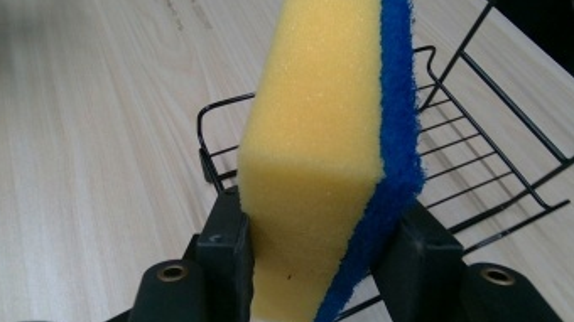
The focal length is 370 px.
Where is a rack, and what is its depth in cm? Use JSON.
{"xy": [488, 161], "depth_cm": 30.3}
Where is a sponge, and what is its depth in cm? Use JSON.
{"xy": [330, 174], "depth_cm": 6.3}
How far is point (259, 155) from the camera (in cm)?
6.4
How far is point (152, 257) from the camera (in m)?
0.239
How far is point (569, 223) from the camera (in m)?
0.281
